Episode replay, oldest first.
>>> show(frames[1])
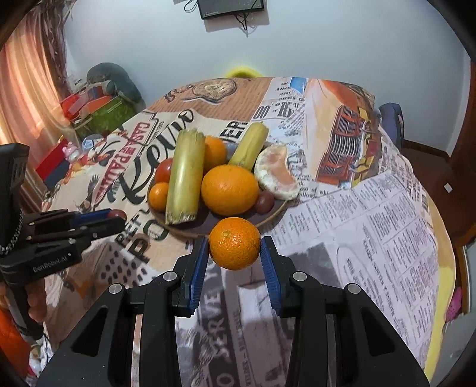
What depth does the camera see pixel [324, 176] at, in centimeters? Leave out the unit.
23.5
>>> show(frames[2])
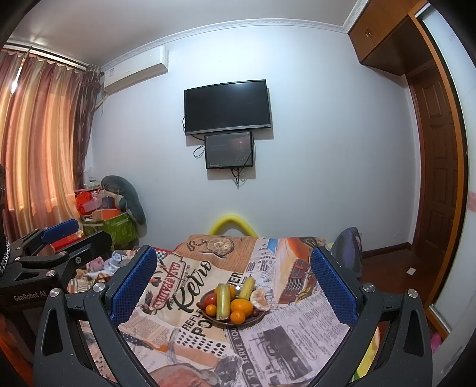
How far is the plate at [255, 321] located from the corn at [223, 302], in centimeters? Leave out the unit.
10.6
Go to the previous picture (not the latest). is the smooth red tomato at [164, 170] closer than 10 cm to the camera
no
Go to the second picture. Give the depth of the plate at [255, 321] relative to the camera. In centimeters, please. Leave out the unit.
41.4
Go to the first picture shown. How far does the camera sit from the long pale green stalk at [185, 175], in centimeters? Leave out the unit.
18.8
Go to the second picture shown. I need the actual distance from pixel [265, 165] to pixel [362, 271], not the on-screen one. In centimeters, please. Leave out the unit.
137.3
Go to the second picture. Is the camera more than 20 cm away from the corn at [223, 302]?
yes
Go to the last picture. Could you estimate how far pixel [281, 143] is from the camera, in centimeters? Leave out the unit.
145.9
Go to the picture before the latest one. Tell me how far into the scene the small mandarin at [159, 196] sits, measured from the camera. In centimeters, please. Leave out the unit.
19.9
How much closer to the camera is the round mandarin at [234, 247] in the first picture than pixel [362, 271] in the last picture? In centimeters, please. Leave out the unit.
119.1
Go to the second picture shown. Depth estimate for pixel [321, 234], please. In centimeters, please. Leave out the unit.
152.9
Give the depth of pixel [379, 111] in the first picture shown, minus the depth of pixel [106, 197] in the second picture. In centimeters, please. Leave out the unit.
-100.3
